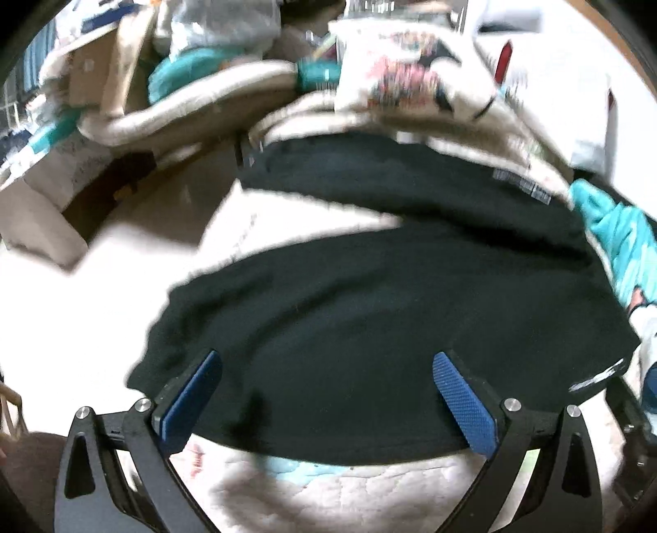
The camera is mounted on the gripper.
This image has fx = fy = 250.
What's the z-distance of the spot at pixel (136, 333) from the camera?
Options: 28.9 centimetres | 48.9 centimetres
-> 48.9 centimetres
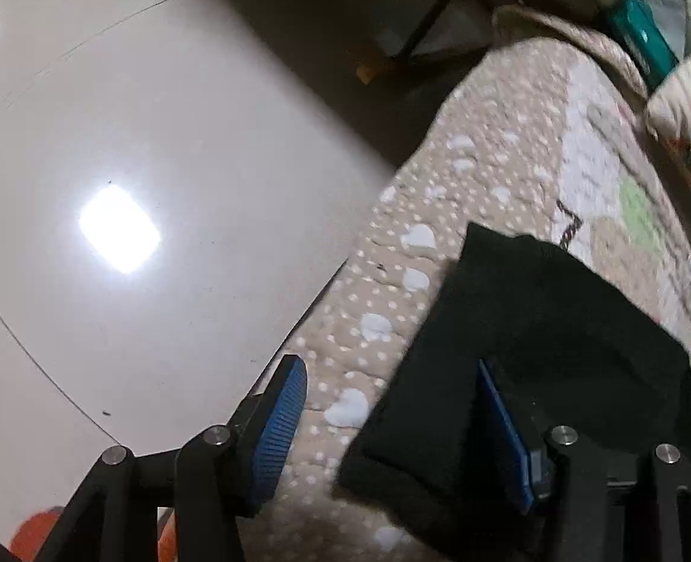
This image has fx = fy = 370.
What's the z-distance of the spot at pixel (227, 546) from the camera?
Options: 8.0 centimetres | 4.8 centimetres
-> 4.8 centimetres
